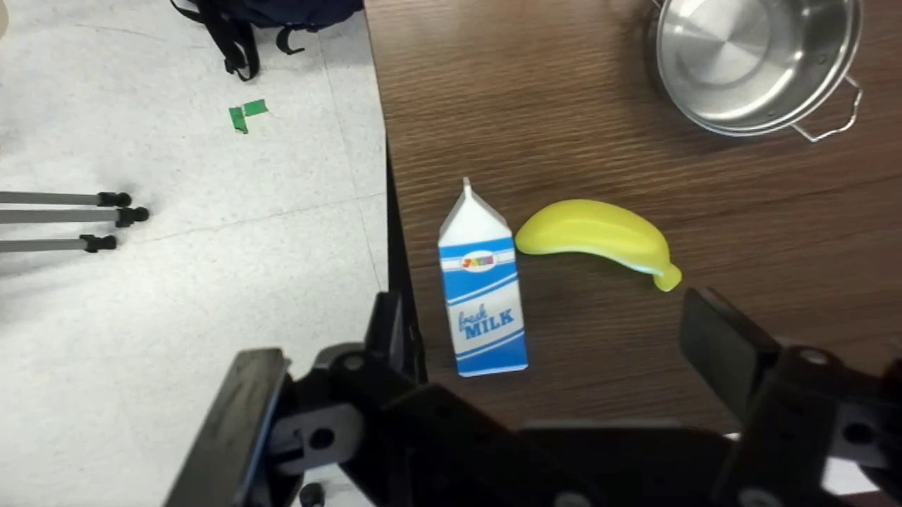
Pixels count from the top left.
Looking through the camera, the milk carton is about 0.275 m away.
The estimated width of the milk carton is 0.040 m.
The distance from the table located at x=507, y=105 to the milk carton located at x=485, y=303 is 0.114 m.
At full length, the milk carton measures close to 0.107 m.
